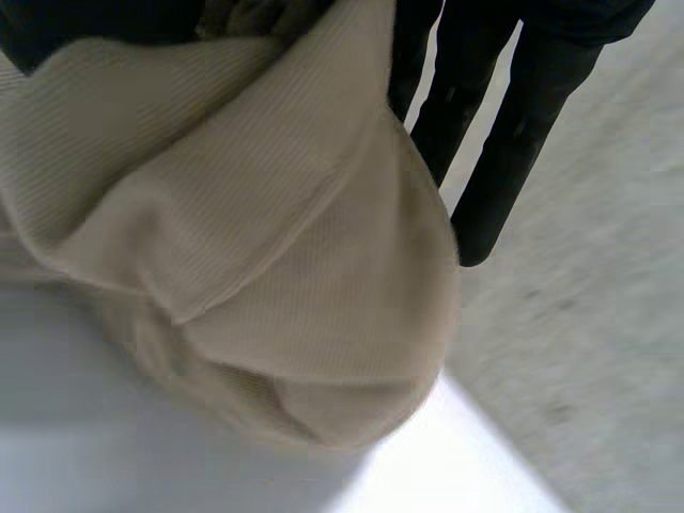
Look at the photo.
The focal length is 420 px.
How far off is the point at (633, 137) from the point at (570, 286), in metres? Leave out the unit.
0.193

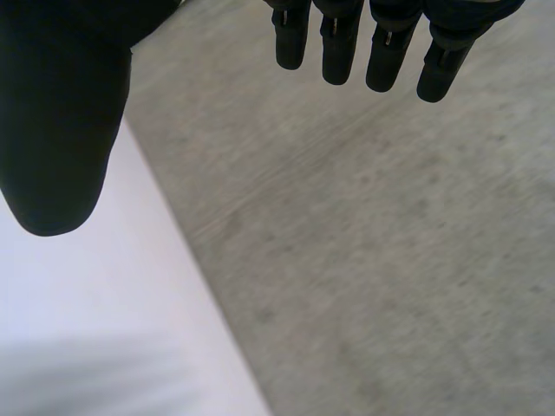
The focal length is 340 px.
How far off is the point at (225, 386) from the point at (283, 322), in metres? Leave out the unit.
0.152

